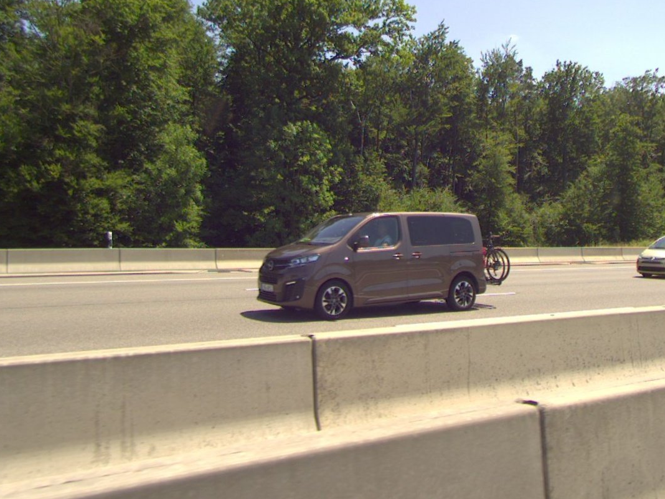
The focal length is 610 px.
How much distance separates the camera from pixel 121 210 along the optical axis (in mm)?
40401

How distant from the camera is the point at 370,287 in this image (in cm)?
1153

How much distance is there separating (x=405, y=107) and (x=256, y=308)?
6469 centimetres

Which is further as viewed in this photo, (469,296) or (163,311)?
(469,296)

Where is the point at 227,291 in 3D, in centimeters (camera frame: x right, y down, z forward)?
(-238, 93, 1406)

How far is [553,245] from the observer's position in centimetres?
1375

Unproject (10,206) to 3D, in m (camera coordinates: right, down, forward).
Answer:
(-20.11, -2.58, 38.63)

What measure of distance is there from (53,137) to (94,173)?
3.02 metres

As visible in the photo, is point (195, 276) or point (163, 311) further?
point (195, 276)

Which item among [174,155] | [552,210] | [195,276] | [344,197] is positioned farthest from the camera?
[552,210]

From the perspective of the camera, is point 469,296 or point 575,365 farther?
point 469,296

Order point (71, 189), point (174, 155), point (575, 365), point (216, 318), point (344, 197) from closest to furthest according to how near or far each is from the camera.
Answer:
point (575, 365) < point (216, 318) < point (71, 189) < point (174, 155) < point (344, 197)

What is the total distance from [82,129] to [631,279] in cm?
3368

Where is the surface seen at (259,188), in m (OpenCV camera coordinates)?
(-5.50, -4.50, 46.68)

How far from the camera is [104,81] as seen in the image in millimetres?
43829

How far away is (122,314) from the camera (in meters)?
10.5

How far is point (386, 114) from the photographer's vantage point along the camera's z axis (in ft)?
247

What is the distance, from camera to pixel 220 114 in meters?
61.3

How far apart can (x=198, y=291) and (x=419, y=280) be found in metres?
5.38

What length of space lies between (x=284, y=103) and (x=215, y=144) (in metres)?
10.0

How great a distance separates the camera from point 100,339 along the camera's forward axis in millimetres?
8122

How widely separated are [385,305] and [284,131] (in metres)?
33.8

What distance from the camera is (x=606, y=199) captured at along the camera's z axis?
76.4 meters
